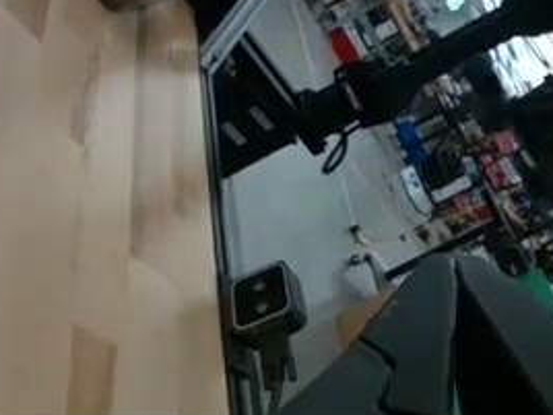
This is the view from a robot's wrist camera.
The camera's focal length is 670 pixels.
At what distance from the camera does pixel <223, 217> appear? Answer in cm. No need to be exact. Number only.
59

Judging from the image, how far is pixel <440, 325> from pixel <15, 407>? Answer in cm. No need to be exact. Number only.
27

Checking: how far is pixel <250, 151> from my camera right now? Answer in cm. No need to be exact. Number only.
95

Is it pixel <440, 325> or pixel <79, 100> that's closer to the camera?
pixel <440, 325>

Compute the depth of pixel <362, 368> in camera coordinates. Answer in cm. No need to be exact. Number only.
7

